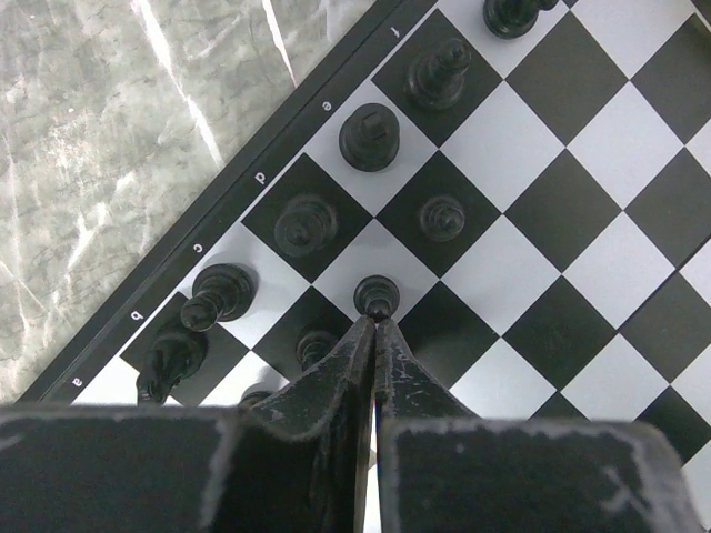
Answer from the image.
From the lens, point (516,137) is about 160 mm away.
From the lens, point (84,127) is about 174 mm away.
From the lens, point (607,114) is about 159 mm away.
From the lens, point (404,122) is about 159 mm away.
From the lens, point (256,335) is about 171 mm away.
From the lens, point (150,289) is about 167 mm away.
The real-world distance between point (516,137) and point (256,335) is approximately 113 mm.
